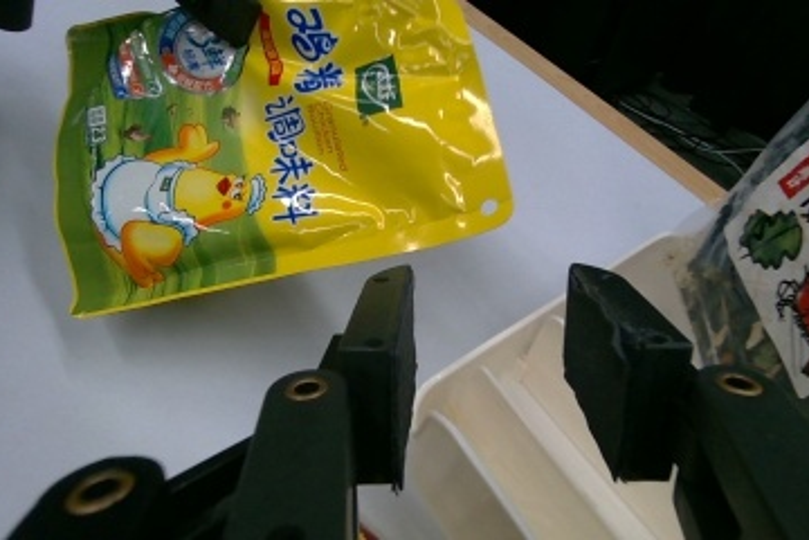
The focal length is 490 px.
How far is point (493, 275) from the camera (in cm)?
31.9
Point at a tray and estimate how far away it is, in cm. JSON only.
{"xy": [513, 451], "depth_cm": 20.2}
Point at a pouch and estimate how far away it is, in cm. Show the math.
Location: (277, 147)
Edge pixels: (54, 178), (485, 87)
Apparent size = √((485 − 54)² + (178 − 87)²) = 441 px
True size ≈ 20.2 cm
Depth = focal length × true size / apparent size = 490 × 20.2 / 441 = 22.4 cm
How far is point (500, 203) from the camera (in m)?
0.21
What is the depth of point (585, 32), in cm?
153.6
